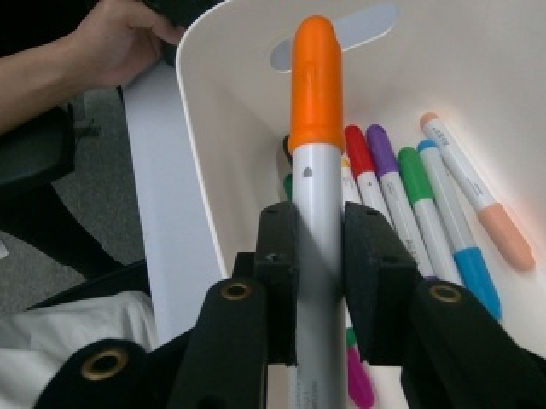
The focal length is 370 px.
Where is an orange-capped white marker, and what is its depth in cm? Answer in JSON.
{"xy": [318, 382], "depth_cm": 8.7}
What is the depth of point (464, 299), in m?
0.07
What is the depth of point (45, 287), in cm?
105.5
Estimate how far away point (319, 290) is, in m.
0.09
